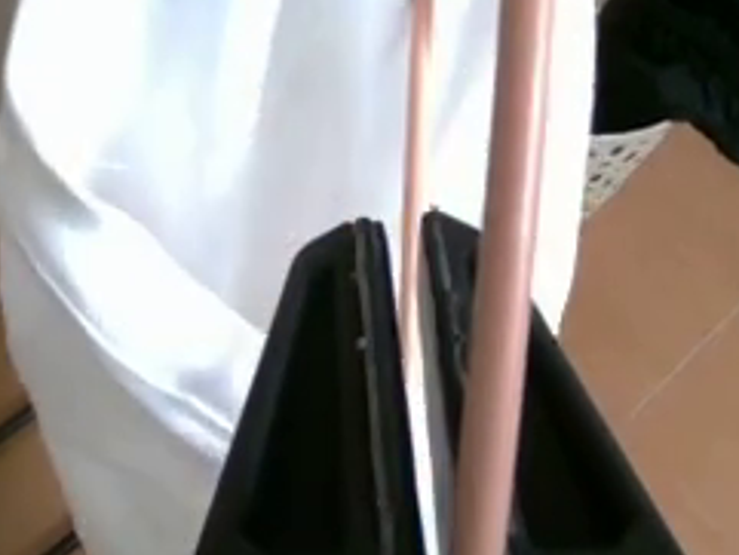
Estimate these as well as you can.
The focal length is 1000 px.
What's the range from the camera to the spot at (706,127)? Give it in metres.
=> Close to 1.181 m.
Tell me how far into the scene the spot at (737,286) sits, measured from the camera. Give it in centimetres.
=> Around 146.1 cm.
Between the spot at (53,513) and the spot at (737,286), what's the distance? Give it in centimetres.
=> About 98.4 cm, straight-line.
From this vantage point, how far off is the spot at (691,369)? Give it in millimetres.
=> 1384 mm from the camera.
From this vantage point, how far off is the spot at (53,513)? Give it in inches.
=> Looks like 45.9 in.
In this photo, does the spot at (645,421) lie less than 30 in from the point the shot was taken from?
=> No.
